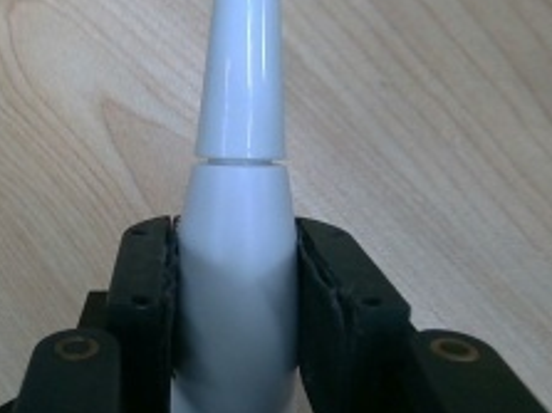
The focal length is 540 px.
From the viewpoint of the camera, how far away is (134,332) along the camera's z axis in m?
0.072

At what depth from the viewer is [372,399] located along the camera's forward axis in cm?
7.8

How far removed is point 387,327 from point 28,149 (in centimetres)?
11.3

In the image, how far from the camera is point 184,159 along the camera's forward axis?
0.482 feet

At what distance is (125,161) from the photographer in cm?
14.5

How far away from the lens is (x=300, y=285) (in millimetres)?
96

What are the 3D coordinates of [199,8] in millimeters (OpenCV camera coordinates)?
(-22, -56, 153)

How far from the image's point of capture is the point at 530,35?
16.0 centimetres

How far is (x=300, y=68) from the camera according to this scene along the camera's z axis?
0.153m

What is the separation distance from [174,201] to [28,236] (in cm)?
4.2

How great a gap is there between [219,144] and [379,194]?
0.233 ft

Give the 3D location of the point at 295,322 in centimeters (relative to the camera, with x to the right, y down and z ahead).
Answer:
(0.3, 2.1, 9.6)

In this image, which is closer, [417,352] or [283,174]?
[417,352]

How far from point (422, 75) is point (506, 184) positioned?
36mm

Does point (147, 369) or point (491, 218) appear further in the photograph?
point (491, 218)

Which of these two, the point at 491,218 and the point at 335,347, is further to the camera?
the point at 491,218

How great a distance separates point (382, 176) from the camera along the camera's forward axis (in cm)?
15.1

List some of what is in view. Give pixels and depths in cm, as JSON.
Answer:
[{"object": "white electric toothbrush", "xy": [236, 179], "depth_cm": 8.9}]
